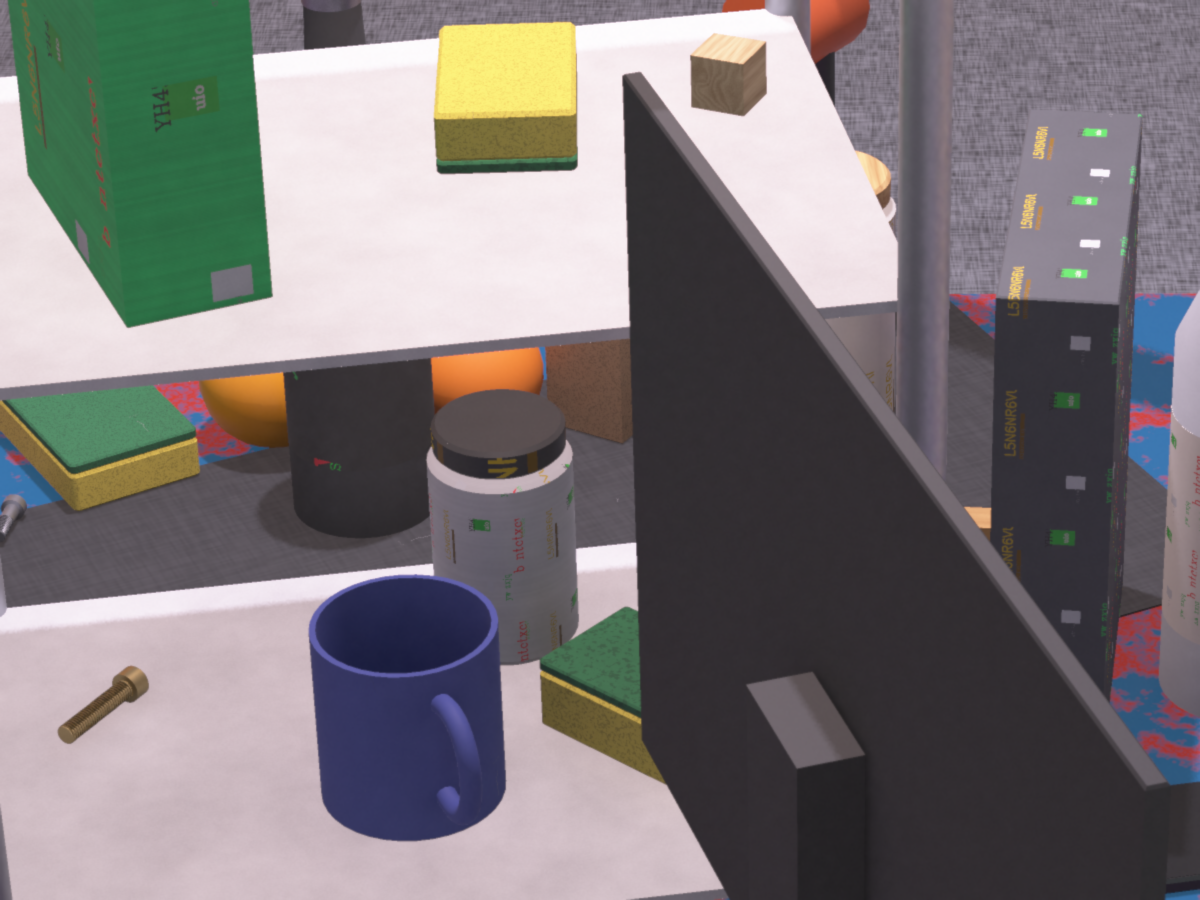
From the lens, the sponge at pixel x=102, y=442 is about 2.10 m away.
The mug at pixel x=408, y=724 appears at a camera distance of 1.79 m.
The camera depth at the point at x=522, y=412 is 1.91 m.
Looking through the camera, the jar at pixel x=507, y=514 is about 1.89 m away.
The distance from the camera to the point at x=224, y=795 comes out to 1.86 m.
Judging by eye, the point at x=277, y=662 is 1.95 m from the camera.
